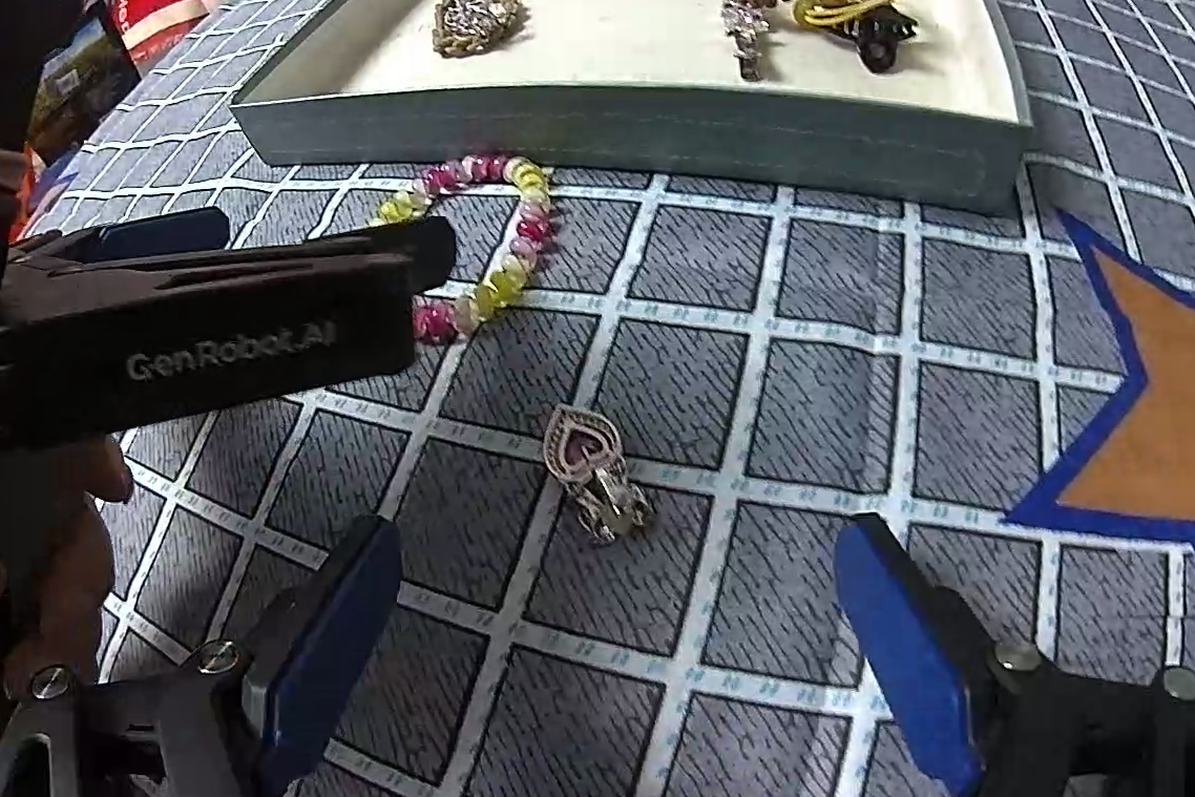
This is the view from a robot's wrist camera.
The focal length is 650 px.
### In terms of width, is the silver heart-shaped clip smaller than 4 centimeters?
yes

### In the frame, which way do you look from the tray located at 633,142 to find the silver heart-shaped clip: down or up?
down

